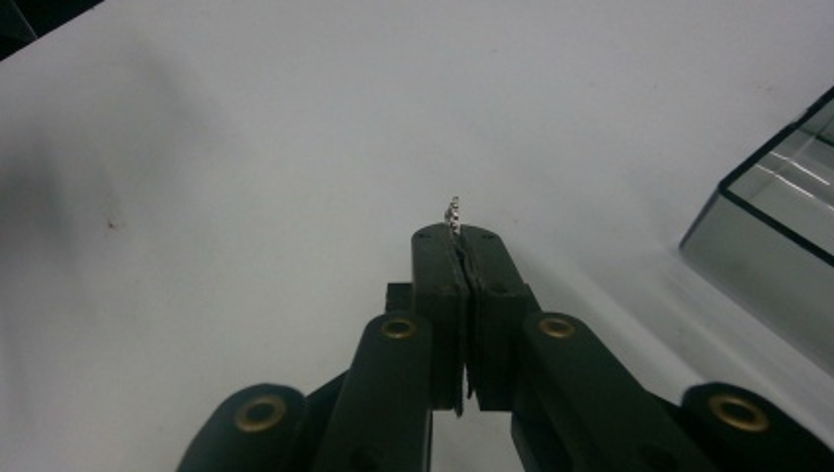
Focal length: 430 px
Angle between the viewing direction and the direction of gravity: 30 deg
